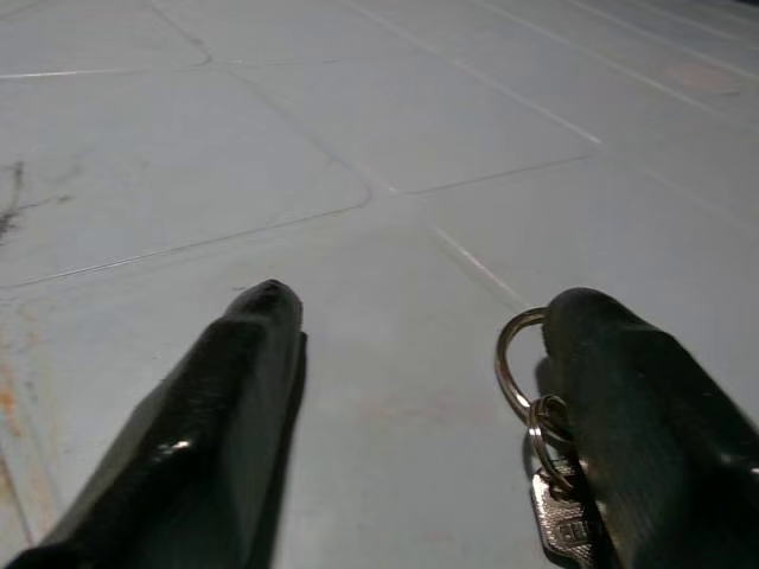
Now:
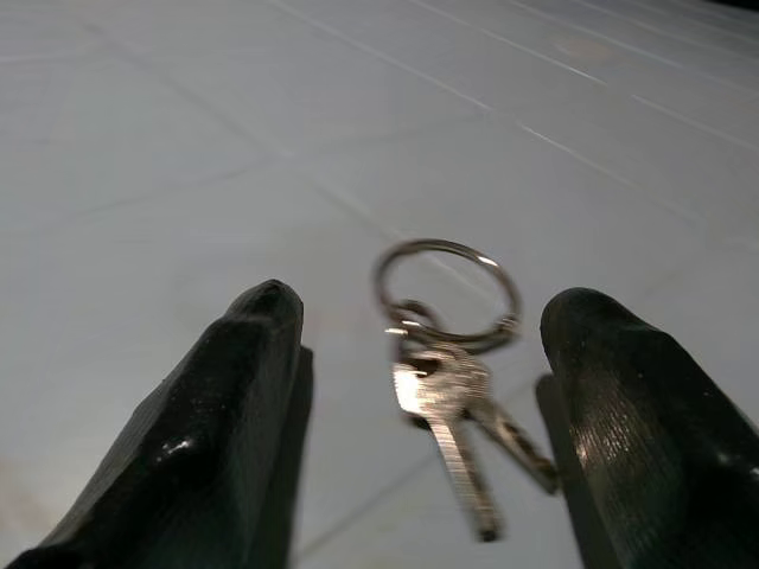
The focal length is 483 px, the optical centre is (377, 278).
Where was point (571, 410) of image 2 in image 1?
on the gripper
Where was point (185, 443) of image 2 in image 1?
on the gripper
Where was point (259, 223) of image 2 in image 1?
[337, 267]
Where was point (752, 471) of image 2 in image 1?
on the gripper
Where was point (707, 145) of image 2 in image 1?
out of view
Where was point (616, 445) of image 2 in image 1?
on the gripper
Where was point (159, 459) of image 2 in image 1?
on the gripper
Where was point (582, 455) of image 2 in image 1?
on the gripper
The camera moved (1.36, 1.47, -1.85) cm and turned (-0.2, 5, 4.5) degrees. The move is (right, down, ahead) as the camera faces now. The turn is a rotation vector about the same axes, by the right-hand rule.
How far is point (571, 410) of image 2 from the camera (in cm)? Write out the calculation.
In image 1: it moves with the camera, so can't triangulate
Depth: about 8.6 cm
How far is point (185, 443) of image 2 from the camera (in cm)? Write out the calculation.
In image 1: it moves with the camera, so can't triangulate
Depth: about 5.8 cm
